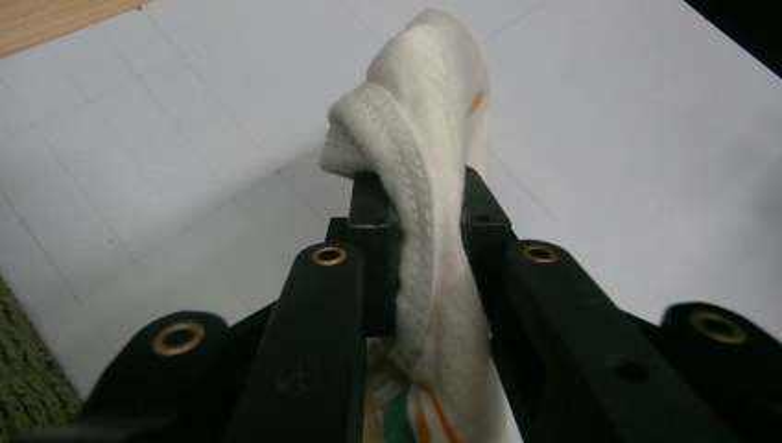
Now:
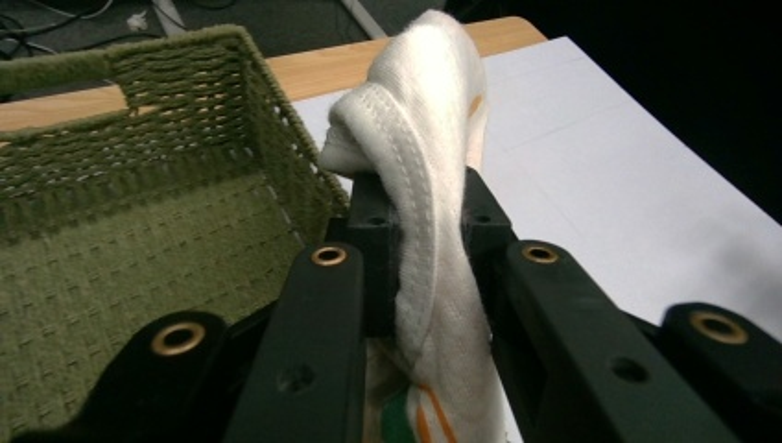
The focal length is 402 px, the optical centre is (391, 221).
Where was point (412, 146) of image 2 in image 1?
moved
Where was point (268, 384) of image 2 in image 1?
on the gripper
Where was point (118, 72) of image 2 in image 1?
out of view
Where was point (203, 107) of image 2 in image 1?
out of view
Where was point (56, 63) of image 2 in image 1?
out of view
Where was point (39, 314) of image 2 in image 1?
out of view
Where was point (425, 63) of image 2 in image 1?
moved
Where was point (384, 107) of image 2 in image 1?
moved
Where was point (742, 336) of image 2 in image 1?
on the gripper
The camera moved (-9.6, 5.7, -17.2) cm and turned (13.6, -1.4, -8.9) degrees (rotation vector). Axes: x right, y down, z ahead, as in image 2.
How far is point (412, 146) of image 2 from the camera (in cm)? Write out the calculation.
Match in image 1: it moved, so can't triangulate
Depth ≈ 9.0 cm
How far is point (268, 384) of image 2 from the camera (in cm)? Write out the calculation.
Match in image 1: it moves with the camera, so can't triangulate
Depth ≈ 5.1 cm
